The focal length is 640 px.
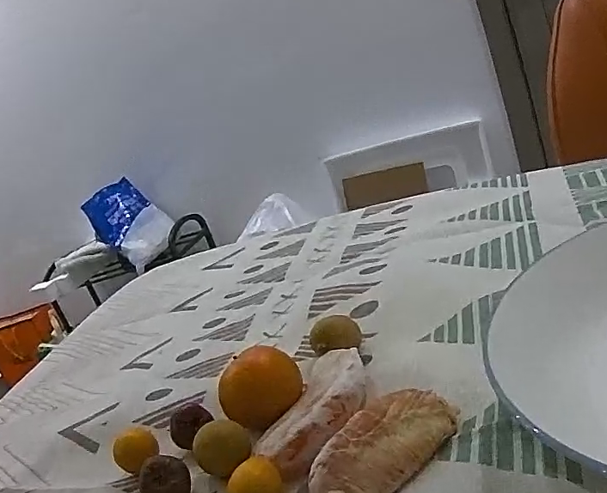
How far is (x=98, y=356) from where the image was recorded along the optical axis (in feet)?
1.668

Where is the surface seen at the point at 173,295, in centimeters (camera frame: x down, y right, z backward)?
(4.2, -11.8, -57.1)

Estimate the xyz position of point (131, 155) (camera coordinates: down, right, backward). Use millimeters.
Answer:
(-314, -579, -2100)

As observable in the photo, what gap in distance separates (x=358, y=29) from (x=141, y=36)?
2.269 ft

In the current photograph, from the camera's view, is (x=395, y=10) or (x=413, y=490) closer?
(x=413, y=490)

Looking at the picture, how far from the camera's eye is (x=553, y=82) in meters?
0.663

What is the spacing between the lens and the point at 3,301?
2574 mm

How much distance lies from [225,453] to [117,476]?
0.284 feet

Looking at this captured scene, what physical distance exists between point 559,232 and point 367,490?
0.757 ft

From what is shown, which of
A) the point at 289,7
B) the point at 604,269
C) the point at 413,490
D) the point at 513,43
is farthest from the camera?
the point at 289,7

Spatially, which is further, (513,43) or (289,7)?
(289,7)

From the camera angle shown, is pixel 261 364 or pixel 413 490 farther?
pixel 261 364

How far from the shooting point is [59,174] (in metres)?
2.215

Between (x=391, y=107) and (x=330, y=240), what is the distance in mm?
1305

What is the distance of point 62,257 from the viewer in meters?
2.362

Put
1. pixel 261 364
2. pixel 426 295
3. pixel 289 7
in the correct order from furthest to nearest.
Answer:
1. pixel 289 7
2. pixel 426 295
3. pixel 261 364

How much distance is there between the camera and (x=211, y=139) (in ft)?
6.525

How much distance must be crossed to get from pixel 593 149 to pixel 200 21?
1463 millimetres

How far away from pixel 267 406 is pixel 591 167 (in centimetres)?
34.7

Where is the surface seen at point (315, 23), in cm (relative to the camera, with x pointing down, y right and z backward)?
(-63.1, 1.7, -174.3)

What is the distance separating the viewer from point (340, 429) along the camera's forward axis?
27.3 cm

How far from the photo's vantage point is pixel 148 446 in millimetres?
316

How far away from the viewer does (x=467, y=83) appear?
1.671 meters
